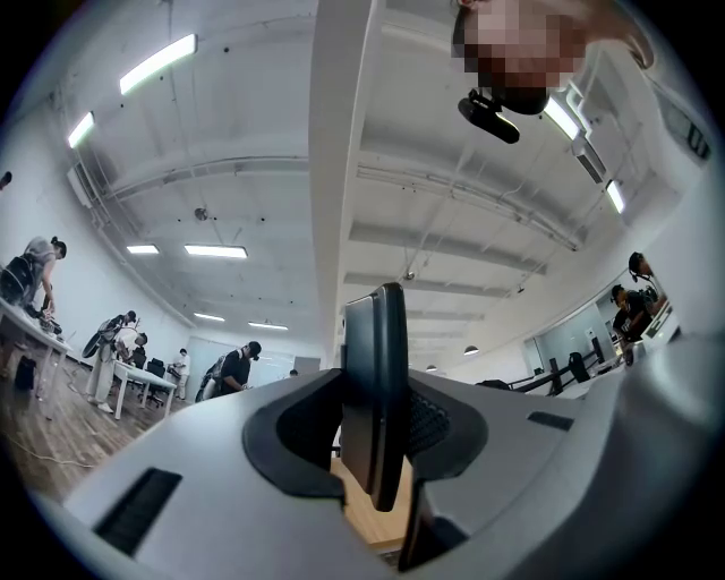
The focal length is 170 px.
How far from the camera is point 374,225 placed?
9.887 feet

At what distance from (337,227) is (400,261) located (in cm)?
289.0

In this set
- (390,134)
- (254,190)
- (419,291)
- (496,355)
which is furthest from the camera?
(496,355)

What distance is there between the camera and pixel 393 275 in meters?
4.325

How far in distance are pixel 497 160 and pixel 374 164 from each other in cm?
180.7

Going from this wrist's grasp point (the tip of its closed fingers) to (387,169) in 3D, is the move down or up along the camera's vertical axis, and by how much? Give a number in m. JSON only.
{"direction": "up", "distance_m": 1.590}

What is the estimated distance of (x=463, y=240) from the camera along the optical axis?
3.223 meters

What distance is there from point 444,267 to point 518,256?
2085 mm

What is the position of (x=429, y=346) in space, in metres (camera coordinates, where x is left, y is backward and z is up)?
(-3.251, -7.661, -2.810)

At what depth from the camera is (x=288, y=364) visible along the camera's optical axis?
5.631 metres

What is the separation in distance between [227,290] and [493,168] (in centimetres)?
719.7

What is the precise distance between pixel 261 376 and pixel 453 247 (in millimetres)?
6981

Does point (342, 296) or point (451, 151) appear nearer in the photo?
point (451, 151)

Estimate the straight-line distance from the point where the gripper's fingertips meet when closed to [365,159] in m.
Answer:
2.411

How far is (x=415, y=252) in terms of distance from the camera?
3.521 metres

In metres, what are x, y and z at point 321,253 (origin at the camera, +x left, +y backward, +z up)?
(0.337, -1.386, 0.284)

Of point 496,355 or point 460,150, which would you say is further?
point 496,355

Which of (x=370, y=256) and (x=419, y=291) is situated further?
(x=419, y=291)

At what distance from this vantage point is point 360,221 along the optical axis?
2945 mm

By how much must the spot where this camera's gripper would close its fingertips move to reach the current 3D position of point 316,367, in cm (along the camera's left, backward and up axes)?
(165.4, -570.9, -287.4)

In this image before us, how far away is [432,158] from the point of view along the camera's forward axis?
6.110ft

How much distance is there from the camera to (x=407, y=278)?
2867 millimetres

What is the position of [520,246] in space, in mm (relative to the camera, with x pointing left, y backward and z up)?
(-3846, -3232, 998)

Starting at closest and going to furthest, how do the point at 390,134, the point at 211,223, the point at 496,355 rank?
the point at 390,134 → the point at 211,223 → the point at 496,355

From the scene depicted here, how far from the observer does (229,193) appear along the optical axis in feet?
7.451

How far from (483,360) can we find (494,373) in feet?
2.424

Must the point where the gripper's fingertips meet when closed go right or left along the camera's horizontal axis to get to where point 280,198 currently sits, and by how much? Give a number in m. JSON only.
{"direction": "left", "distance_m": 1.356}
